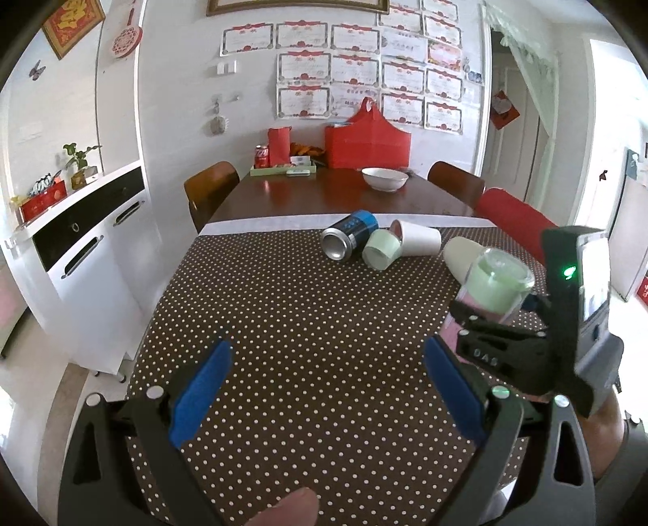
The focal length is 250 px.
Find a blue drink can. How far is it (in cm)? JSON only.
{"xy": [343, 240], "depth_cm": 41.7}
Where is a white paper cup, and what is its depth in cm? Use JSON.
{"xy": [419, 240], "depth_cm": 43.4}
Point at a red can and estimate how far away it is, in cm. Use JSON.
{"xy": [262, 155], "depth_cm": 107.4}
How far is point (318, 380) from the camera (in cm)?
25.9
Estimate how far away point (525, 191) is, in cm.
170.6
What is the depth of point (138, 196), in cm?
111.0
